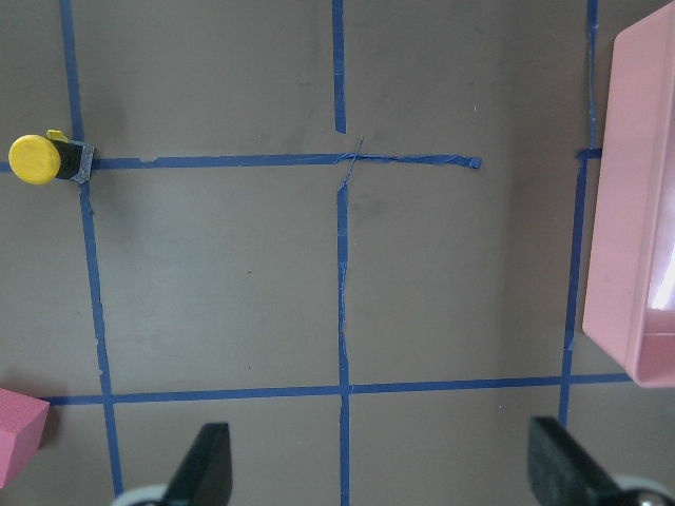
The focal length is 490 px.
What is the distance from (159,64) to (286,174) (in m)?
0.15

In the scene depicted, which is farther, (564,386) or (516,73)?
(564,386)

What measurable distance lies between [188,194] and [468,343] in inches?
12.48

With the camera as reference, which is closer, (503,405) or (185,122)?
(185,122)

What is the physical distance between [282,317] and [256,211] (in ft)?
0.36

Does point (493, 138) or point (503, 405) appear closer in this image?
point (493, 138)

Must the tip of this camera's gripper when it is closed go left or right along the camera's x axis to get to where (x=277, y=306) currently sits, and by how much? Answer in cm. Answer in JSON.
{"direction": "left", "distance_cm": 7.3}

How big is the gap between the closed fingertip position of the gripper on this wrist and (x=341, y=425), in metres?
0.38

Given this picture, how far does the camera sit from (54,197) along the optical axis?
1.513ft

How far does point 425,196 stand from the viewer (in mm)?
475

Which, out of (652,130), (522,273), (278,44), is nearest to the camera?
(652,130)

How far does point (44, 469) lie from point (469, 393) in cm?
45.5

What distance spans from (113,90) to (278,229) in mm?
196

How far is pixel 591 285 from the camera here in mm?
489

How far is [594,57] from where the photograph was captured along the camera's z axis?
458 millimetres

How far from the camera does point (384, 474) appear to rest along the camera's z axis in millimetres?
529

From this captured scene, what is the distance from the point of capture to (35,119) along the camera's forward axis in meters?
0.45

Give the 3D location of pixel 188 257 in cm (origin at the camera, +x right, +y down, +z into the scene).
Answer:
(-14.7, 0.3, 47.7)

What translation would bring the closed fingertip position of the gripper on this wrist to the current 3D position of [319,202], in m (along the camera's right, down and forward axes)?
(-0.031, -0.108, 0.312)

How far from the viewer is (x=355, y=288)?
1.605 feet

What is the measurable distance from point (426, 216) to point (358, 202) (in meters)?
0.07

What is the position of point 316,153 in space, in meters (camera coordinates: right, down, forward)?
(-0.021, -0.096, 0.463)

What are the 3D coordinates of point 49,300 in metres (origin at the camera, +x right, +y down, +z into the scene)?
(-0.284, 0.045, 0.479)

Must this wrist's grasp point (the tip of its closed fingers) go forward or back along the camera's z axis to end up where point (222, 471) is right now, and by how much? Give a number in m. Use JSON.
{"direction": "back", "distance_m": 0.025}

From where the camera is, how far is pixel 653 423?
20.95 inches

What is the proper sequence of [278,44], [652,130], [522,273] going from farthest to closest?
[522,273] → [278,44] → [652,130]

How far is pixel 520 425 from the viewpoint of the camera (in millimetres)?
525
